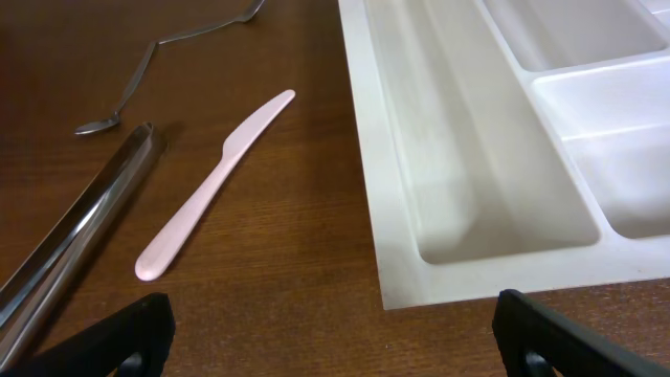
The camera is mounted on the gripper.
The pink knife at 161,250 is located 16.6 cm from the end effector's fingertips.
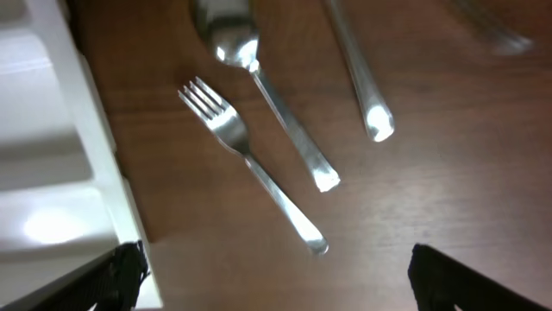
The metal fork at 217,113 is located 15.9 cm from the end effector's fingertips.
